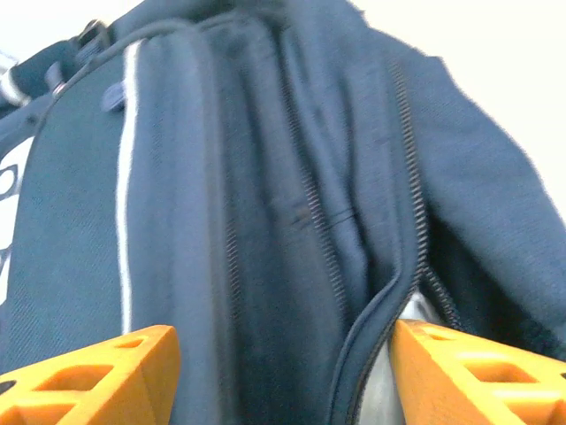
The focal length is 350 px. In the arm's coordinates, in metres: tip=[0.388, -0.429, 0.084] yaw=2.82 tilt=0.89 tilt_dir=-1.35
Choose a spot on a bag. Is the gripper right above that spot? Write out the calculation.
Bag: at (256, 174)
Where the gripper would land: (301, 334)
Offset right in the picture ≈ -0.016 m
Offset up in the picture ≈ 0.052 m
Picture right, in the arm's axes = (cos(yaw), sin(yaw)) = (cos(2.82), sin(2.82)) = (-0.949, 0.316)
Picture up, in the arm's axes = (-sin(yaw), cos(yaw)) = (-0.316, -0.949)
Move = offset right × picture right + offset up × picture up = -0.016 × (-0.949, 0.316) + 0.052 × (-0.316, -0.949) = (-0.001, -0.054) m
Target = tip + move = (0.388, -0.429) + (-0.001, -0.054) = (0.387, -0.483) m
Length of the move = √((-0.001)² + (-0.054)²) = 0.054 m
Lined up (within 0.02 m)? 0.054 ≥ 0.02, so no
